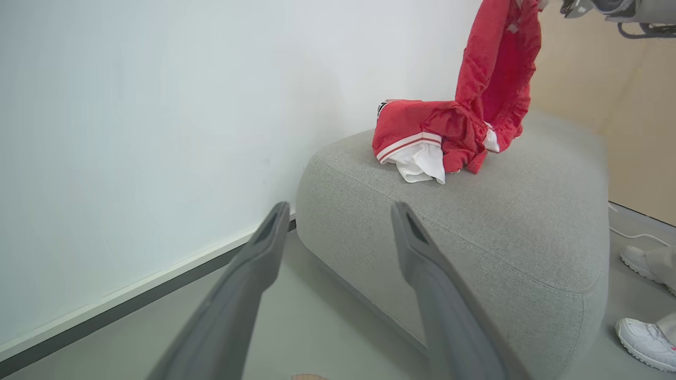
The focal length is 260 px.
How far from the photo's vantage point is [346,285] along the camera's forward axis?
563 mm

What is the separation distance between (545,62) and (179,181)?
1641mm

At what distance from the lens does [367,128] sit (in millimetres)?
848

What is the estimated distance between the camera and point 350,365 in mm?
494

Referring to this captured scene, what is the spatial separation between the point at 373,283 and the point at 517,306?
0.740 ft

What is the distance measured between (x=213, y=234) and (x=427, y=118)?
0.523 m

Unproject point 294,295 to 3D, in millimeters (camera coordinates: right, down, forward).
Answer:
(-108, 227, 605)

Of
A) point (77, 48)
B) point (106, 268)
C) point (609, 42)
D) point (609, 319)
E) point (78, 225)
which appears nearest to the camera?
point (77, 48)

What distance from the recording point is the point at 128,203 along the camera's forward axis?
43.7 cm

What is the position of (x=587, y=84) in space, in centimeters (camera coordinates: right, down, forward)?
(116.9, -55.3, 113.5)

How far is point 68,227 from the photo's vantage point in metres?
0.385

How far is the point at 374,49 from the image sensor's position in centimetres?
71.1

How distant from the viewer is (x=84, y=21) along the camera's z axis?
0.306m

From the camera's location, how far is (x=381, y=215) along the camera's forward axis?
0.432 m

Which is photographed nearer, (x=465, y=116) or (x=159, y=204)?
(x=465, y=116)

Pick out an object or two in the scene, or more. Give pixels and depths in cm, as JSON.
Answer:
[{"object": "seat", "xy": [502, 222], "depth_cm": 37.1}]

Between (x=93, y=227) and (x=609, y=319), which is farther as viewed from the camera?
(x=609, y=319)

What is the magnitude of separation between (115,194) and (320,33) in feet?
1.728
